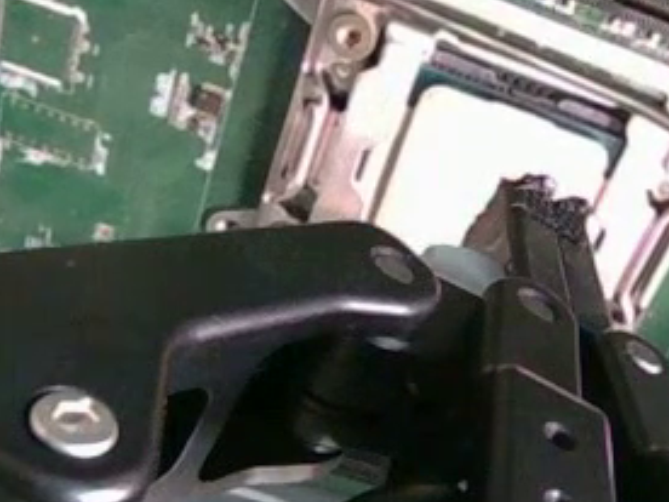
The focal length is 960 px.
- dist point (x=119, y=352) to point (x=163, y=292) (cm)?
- 1.1 cm
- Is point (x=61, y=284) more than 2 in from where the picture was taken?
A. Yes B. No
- A.
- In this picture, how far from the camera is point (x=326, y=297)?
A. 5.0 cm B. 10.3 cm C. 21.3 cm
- B.
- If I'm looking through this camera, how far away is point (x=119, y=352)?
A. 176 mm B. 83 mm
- B.
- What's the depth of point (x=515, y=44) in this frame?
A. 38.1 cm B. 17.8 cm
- B.
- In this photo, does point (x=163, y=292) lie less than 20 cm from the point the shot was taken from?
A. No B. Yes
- B.
